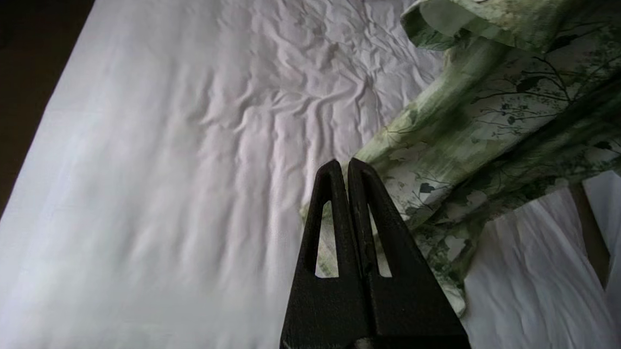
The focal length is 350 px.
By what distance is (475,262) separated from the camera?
0.68 m

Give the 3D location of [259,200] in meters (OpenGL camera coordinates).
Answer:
(-0.085, -0.044, -0.586)

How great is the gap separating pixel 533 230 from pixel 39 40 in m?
1.65

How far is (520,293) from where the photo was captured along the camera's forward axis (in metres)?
0.69

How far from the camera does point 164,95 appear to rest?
612mm

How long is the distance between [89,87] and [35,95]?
813 millimetres

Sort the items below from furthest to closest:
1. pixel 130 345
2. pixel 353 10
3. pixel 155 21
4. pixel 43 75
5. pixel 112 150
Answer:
pixel 43 75 → pixel 353 10 → pixel 155 21 → pixel 112 150 → pixel 130 345

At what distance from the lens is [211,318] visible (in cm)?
47.8

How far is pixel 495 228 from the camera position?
0.75 metres

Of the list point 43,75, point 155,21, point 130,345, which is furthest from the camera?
point 43,75

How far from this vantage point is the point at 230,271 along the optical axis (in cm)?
51.4

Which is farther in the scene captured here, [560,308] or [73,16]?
[73,16]

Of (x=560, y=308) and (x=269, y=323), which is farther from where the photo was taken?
(x=560, y=308)

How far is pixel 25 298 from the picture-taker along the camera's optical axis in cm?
41.9

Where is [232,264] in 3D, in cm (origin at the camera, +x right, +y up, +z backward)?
(-11.7, -13.4, -51.9)

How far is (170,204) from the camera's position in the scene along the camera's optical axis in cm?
52.7

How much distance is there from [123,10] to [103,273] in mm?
496

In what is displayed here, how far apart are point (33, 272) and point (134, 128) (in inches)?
9.67

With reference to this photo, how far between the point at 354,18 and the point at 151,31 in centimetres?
50.9

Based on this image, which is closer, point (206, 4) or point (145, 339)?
point (145, 339)

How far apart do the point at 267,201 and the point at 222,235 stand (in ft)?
0.32

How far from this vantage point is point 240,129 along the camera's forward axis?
2.105ft

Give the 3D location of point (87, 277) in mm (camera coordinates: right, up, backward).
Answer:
(-287, -133, -447)
